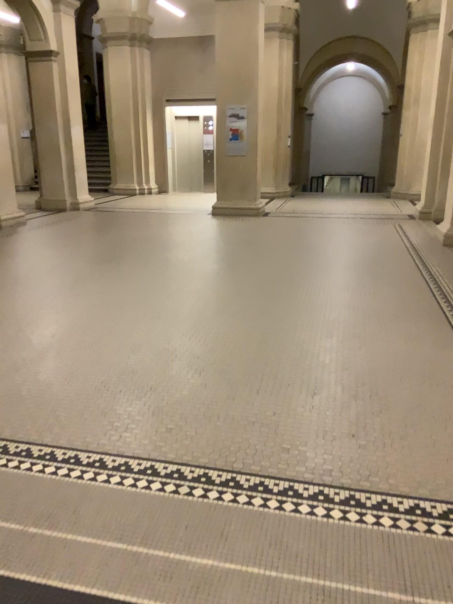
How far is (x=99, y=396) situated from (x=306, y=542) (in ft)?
4.94

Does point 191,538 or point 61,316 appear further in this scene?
point 61,316

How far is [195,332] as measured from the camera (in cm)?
381

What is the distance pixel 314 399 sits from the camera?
2.84 metres

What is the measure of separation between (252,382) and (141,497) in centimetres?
115

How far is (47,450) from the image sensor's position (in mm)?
2367

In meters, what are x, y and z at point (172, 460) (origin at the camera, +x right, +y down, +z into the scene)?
(-0.24, 0.76, 2.29)

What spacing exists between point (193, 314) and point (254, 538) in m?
2.53

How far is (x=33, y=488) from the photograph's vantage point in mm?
2104

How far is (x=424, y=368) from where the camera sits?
10.6ft

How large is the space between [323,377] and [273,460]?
0.93m

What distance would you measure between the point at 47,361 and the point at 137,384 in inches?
29.1

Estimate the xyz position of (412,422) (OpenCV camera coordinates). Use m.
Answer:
(0.98, 0.66, 2.60)

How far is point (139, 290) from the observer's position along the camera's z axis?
486cm

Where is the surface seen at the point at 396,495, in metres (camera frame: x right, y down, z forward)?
(0.70, 0.82, 2.05)

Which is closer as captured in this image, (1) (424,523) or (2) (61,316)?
(1) (424,523)

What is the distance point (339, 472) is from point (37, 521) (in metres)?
1.26

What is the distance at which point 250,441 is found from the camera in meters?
2.43

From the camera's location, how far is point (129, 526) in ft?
6.20

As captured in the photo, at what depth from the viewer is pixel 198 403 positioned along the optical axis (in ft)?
9.13
